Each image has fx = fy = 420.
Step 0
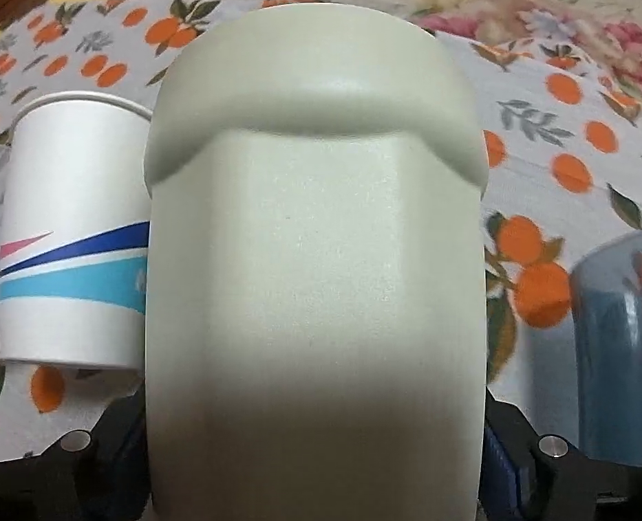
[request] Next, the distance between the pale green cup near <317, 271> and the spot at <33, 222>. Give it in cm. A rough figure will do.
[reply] Approximately 10 cm
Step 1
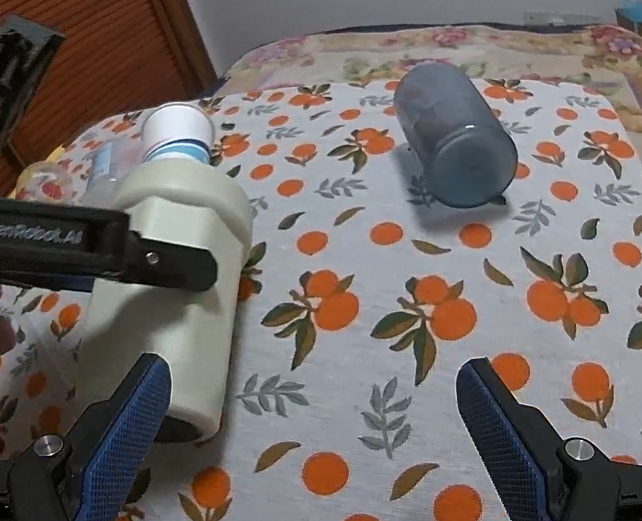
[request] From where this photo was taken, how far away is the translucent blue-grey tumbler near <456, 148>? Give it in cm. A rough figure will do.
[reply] Approximately 23 cm
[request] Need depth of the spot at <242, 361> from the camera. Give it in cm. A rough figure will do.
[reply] Approximately 23 cm
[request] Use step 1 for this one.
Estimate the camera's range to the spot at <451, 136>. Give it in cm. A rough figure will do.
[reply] Approximately 23 cm
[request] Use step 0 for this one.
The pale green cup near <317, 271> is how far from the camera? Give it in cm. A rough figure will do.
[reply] Approximately 6 cm
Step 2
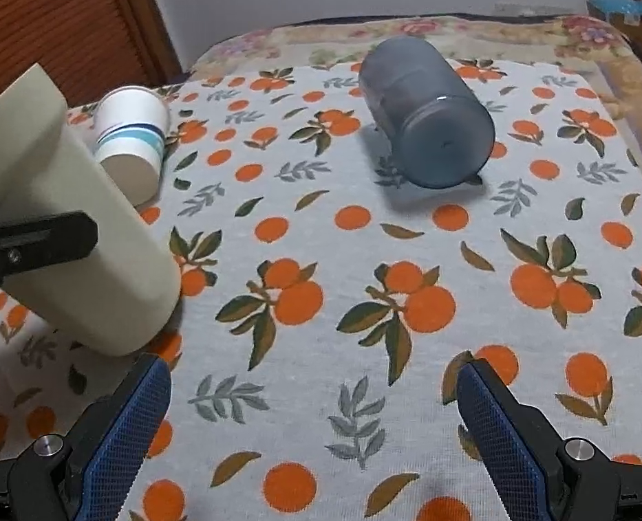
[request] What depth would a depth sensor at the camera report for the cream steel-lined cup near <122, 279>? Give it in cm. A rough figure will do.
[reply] Approximately 17 cm
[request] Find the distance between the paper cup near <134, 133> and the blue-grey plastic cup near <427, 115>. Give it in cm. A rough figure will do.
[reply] Approximately 20 cm
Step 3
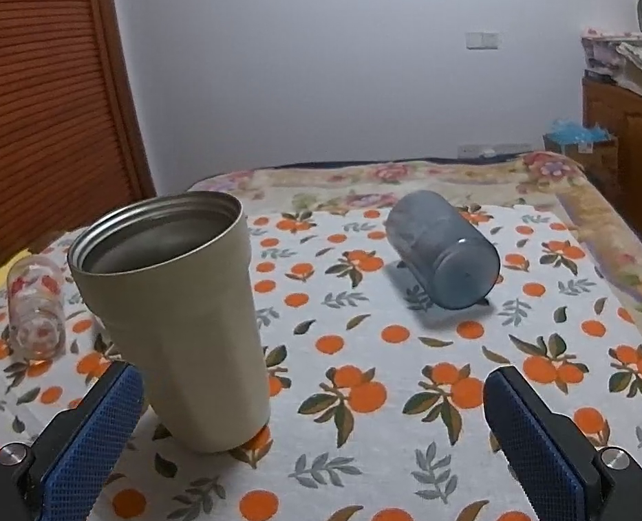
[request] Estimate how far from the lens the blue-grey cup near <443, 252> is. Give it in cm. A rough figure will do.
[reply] Approximately 30 cm
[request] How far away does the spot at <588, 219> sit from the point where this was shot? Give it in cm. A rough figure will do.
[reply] Approximately 92 cm
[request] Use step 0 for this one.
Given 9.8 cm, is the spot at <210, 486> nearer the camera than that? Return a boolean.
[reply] True
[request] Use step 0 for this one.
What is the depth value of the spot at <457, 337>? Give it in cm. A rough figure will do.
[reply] Approximately 7 cm
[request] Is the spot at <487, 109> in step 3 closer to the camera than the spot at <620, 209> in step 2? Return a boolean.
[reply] False
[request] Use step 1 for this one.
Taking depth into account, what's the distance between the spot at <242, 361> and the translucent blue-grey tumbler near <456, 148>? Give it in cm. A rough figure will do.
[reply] Approximately 17 cm
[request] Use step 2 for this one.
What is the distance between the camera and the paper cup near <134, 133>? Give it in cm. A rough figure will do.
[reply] Approximately 27 cm
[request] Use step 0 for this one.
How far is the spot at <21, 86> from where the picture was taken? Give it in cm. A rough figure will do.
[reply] Approximately 23 cm
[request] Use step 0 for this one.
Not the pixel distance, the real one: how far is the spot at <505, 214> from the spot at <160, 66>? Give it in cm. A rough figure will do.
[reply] Approximately 20 cm
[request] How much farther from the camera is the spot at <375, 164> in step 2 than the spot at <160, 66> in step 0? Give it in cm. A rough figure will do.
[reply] 6 cm
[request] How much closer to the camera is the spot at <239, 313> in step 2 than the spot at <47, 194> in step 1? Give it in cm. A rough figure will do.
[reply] 12 cm
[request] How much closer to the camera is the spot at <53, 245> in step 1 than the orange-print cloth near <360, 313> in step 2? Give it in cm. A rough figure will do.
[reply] 8 cm
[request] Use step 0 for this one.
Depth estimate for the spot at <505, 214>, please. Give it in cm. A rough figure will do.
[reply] Approximately 15 cm
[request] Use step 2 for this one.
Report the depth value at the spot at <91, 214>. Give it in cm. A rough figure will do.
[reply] Approximately 15 cm
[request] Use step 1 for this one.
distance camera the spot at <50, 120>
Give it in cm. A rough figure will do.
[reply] Approximately 85 cm
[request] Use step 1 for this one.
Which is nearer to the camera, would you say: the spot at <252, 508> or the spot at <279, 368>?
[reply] The spot at <252, 508>
